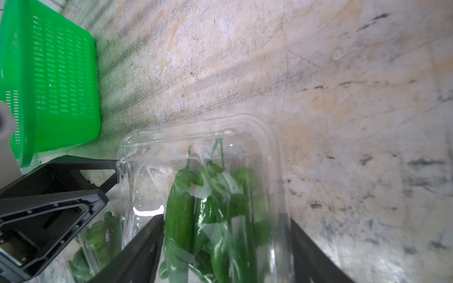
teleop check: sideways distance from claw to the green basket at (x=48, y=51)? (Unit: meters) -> Roughly 0.261m to the left.
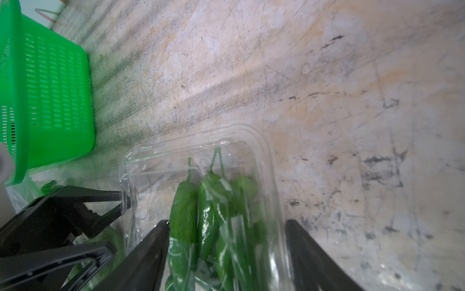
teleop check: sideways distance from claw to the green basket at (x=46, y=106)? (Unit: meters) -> Roughly 0.274m to the left.
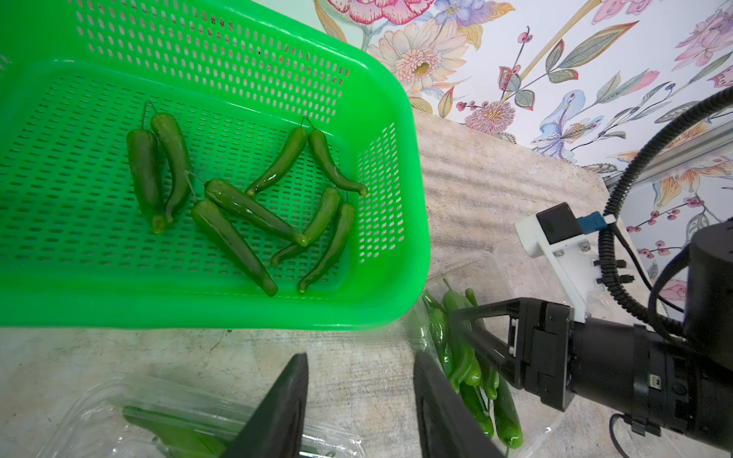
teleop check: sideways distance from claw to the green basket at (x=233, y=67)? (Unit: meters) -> Roughly 0.134m to the left.
